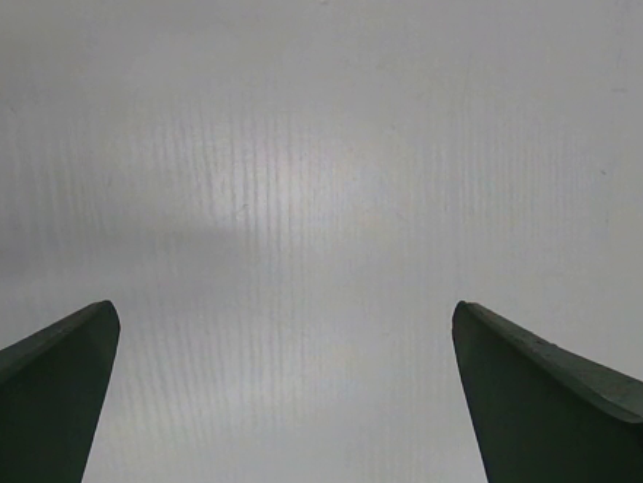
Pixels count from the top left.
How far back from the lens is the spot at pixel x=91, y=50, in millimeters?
about 205 mm
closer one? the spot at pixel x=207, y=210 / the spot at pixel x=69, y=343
the spot at pixel x=69, y=343
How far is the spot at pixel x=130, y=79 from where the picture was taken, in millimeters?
about 211 mm
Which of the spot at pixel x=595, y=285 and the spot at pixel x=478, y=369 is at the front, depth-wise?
the spot at pixel x=478, y=369
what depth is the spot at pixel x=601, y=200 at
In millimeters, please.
about 309 mm
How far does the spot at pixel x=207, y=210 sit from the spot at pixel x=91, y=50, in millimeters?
about 74 mm
